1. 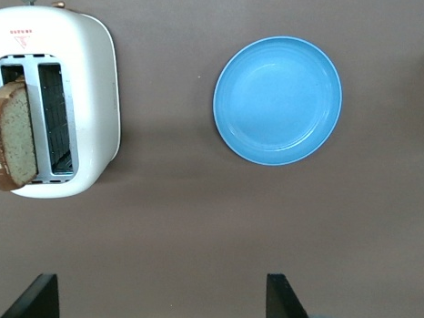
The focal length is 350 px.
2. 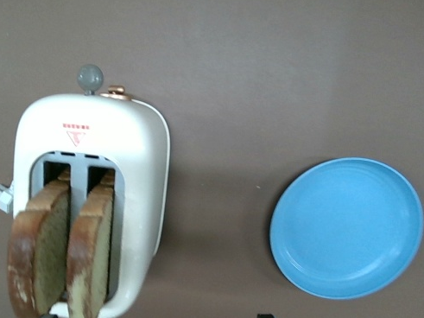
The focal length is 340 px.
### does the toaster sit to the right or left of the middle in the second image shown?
left

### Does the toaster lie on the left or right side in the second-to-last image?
left

